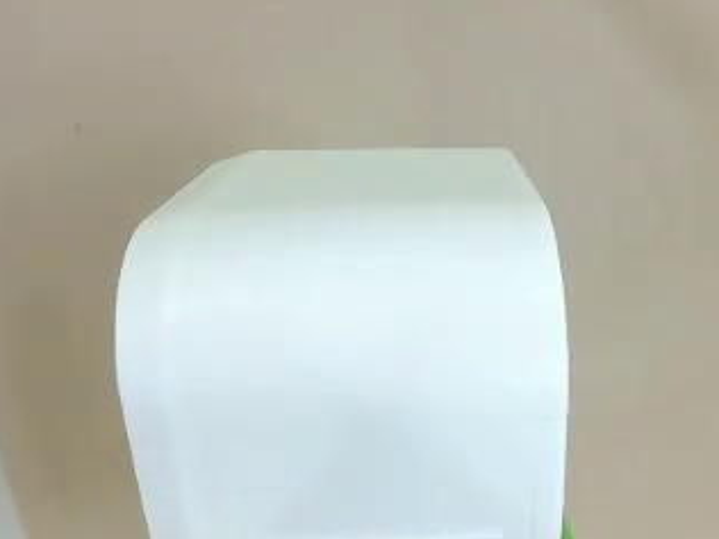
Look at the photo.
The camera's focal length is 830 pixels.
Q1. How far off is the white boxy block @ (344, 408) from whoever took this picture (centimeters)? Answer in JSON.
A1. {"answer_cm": 8.4}

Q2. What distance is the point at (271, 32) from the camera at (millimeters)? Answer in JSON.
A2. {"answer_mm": 349}

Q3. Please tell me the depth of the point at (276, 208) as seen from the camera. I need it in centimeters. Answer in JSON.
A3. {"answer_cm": 8.9}

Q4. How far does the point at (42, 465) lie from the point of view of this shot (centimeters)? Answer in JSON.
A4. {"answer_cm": 36.3}

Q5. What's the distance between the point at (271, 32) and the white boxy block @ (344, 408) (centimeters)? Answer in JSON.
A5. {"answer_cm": 29.2}

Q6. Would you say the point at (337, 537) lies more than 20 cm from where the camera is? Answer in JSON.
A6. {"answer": false}

